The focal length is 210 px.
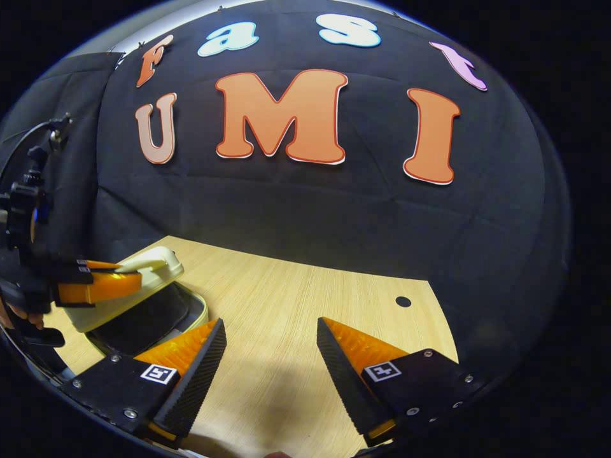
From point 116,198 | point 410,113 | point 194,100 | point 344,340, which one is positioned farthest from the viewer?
point 116,198

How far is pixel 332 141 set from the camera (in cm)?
47.4

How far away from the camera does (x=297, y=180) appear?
0.545 m

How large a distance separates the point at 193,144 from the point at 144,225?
0.505 meters

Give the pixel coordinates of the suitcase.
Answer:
(143, 319)

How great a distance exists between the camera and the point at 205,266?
603 millimetres

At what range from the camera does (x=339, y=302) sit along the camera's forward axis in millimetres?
528

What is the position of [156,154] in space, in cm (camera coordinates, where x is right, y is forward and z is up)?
(-52.4, 55.9, 32.0)

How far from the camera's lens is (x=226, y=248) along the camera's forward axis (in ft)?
2.356

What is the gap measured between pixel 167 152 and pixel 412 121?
0.771 metres

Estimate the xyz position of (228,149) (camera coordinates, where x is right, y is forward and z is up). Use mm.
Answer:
(-213, 523, 263)

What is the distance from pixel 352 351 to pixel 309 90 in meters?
0.573

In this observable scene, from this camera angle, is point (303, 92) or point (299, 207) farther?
point (299, 207)

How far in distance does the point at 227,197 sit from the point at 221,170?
0.100 meters

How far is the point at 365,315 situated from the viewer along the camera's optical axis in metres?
0.483

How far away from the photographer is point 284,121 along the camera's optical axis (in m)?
0.464

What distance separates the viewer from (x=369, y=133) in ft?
1.478

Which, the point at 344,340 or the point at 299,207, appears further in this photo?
the point at 299,207
